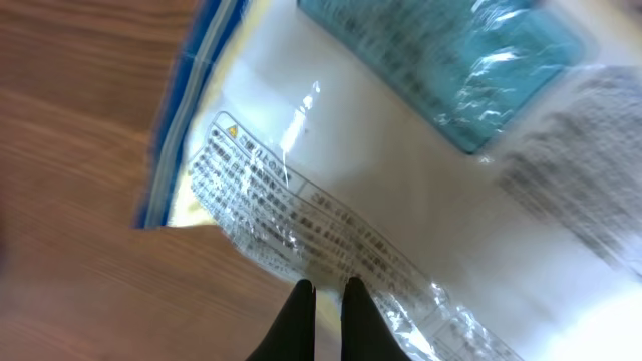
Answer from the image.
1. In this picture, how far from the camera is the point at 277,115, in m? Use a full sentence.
The point at 277,115 is at a depth of 0.131 m.
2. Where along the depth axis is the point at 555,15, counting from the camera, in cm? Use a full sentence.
The point at 555,15 appears at a camera distance of 9.3 cm.
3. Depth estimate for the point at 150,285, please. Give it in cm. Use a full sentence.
The point at 150,285 is at a depth of 18.6 cm.
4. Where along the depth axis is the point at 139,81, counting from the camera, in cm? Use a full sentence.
The distance between the lens and the point at 139,81 is 14.9 cm.
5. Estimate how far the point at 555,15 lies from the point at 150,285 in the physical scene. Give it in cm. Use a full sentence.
The distance from the point at 150,285 to the point at 555,15 is 21.9 cm.
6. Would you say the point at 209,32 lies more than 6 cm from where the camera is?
yes
